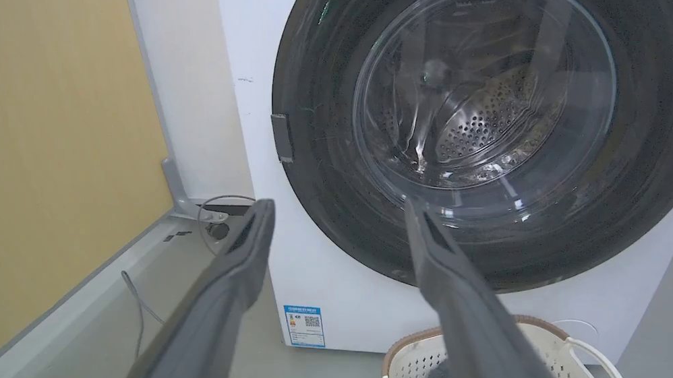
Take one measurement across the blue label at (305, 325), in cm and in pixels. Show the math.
Actual span: about 7.2 cm
Edges: (286, 328), (322, 324)
Span in the image = sqrt((322 - 286)^2 + (328 - 324)^2) = 36 px
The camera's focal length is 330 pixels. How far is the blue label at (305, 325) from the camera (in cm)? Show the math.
Distance from the camera = focal length * actual span / span in the image = 330 * 7.2 / 36 = 66.0 cm
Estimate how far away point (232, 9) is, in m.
0.386
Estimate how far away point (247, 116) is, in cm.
44.0
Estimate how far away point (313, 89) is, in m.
0.395
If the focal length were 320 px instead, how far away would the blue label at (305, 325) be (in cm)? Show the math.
Distance from the camera = focal length * actual span / span in the image = 320 * 7.2 / 36 = 64.0 cm
